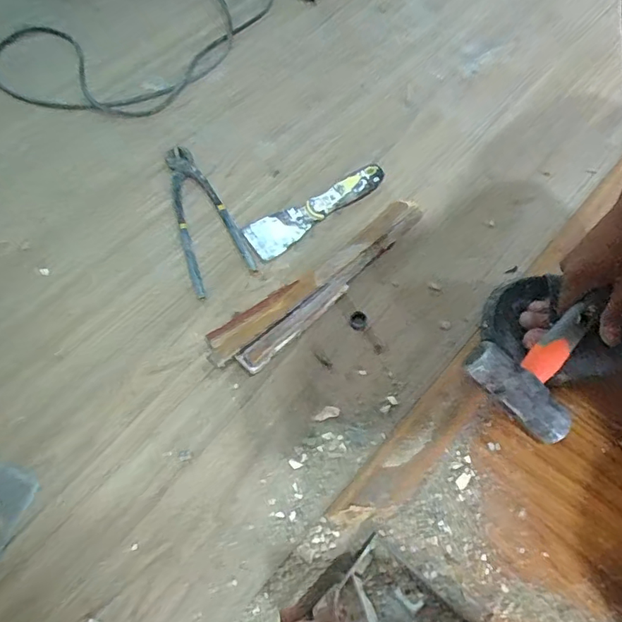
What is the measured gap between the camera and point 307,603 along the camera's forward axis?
17.35 inches

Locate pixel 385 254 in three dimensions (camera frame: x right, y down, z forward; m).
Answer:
(0.086, -0.065, 0.591)

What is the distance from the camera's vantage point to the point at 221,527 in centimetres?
46.6

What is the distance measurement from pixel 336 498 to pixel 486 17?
79.1 centimetres

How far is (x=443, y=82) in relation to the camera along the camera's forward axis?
29.42 inches

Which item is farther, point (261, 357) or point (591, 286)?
point (261, 357)

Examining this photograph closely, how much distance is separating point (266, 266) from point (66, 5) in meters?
0.648

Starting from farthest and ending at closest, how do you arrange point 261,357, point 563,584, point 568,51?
point 568,51
point 261,357
point 563,584

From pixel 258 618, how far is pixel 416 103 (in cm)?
66.6

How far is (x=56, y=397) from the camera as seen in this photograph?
531 mm

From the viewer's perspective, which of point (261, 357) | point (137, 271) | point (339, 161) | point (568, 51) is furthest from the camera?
point (568, 51)

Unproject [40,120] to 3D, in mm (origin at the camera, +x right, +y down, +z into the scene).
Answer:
(-380, -267, 716)

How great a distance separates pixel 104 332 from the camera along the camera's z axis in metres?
0.567

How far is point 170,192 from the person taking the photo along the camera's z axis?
0.657 metres

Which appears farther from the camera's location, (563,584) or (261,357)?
(261,357)

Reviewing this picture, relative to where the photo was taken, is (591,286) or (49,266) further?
(49,266)

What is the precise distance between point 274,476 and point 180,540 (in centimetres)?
10.0

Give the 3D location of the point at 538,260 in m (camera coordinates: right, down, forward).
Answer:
(0.267, -0.059, 0.597)

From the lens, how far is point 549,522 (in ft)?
1.502

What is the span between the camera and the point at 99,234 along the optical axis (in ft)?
2.072

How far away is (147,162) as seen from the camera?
0.679 m

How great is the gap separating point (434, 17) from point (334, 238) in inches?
19.16

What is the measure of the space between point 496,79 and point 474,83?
0.035 metres
